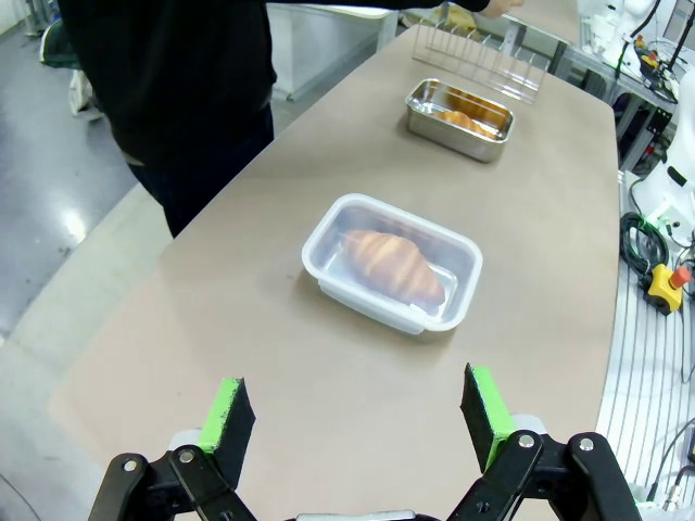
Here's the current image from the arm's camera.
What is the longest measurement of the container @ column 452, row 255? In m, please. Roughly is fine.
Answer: Approximately 0.20 m
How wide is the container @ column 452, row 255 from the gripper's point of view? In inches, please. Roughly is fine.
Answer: Approximately 5 in
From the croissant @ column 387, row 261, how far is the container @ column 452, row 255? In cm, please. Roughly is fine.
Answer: Approximately 8 cm
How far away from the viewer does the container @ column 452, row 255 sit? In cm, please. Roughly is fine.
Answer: Approximately 47 cm
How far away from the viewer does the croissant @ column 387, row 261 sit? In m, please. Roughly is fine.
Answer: Approximately 0.46 m
